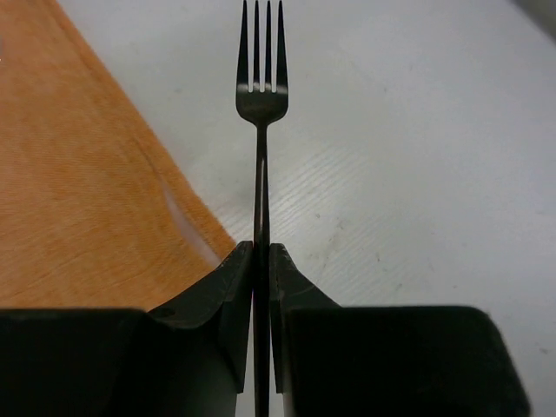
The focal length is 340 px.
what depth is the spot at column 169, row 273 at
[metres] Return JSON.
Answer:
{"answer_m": 0.226}
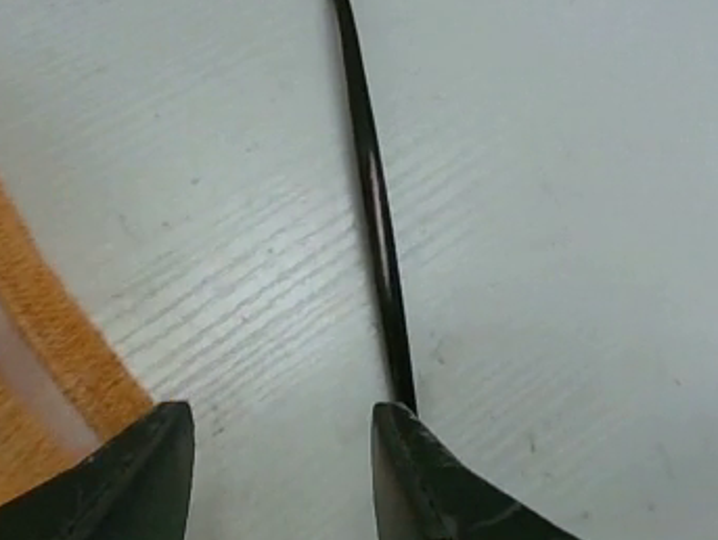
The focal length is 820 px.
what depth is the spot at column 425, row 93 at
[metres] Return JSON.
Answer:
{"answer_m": 0.249}
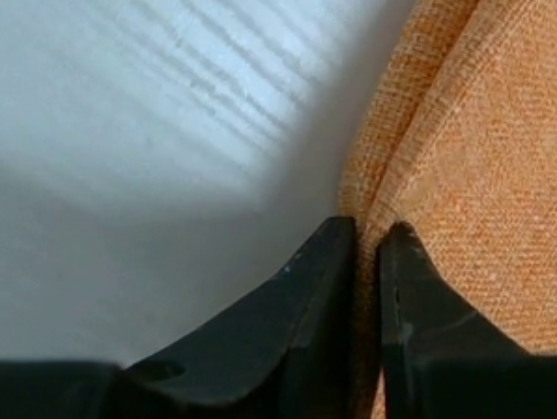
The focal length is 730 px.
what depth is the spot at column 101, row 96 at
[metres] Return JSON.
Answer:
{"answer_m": 0.132}
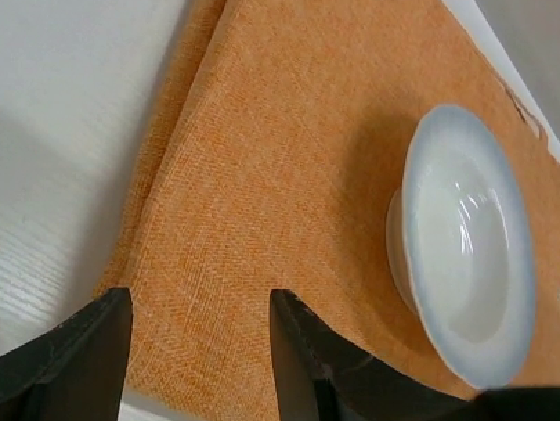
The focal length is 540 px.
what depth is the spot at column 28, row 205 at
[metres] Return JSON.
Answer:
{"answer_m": 0.190}
